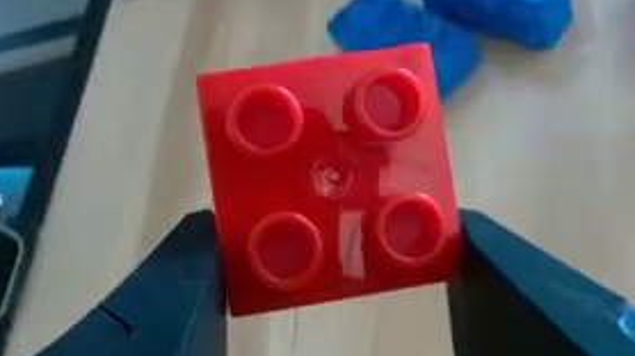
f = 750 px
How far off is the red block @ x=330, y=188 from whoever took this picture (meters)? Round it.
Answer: Roughly 0.09 meters from the viewpoint.
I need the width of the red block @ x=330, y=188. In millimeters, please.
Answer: Around 30 millimeters across.
